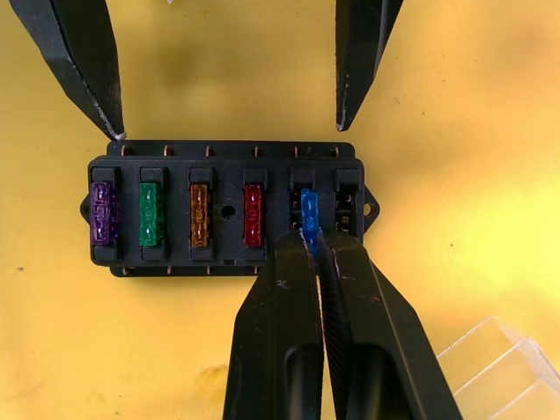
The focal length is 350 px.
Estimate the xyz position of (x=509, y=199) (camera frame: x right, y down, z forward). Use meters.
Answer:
(0.098, -0.005, 0.146)

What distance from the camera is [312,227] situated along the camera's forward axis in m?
0.108

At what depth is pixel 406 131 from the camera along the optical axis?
14.1 cm

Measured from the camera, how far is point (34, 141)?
5.20 inches

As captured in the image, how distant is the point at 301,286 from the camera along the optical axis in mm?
69

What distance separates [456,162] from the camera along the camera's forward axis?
14.4 cm

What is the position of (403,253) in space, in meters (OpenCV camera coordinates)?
(0.051, 0.018, 0.144)

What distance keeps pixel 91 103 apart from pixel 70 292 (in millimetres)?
79

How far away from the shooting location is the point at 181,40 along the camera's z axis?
0.442 feet

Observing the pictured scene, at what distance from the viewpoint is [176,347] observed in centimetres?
13.8

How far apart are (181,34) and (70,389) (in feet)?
0.485

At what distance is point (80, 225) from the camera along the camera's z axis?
13.5cm

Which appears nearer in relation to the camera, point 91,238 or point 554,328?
point 91,238

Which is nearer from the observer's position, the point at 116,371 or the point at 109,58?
the point at 109,58

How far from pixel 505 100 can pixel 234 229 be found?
12.5 centimetres

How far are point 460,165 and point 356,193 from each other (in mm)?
56

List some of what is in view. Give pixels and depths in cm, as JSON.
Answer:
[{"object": "blue fuse", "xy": [308, 210], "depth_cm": 11.1}, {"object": "fuse box", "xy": [229, 209], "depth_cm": 12.1}]
